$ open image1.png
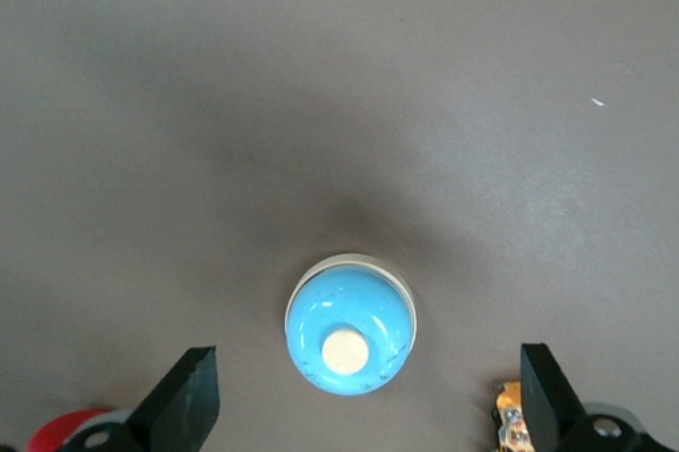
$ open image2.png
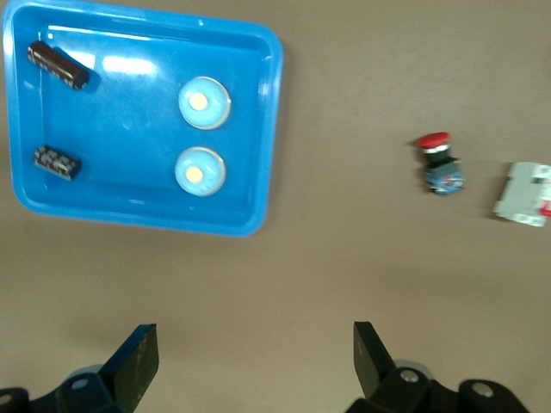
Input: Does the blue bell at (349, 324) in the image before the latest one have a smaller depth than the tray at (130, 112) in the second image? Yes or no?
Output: Yes.
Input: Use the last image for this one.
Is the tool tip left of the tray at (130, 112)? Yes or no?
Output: No.
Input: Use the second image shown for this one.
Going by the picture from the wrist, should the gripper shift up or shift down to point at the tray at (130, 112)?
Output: Up.
